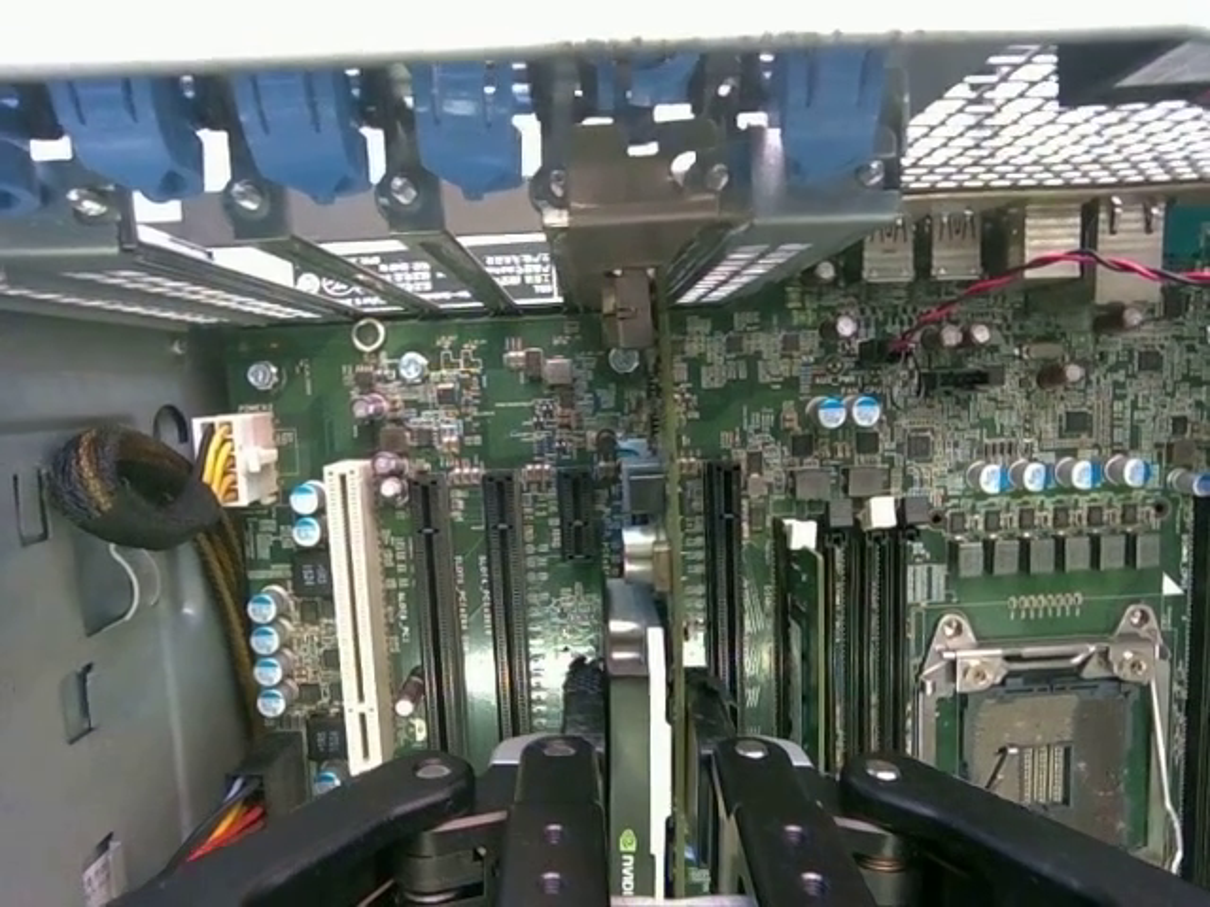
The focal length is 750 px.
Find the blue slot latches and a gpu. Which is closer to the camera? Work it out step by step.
Blue slot latches: at (286, 123), depth: about 8.2 cm
Gpu: at (643, 645), depth: about 14.3 cm
Compare the depths: 8.2 < 14.3
Answer: blue slot latches
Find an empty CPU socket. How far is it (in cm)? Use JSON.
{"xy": [1031, 690], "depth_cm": 21.8}
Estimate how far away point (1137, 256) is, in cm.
17.9
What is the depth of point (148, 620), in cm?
17.8
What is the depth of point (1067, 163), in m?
0.150
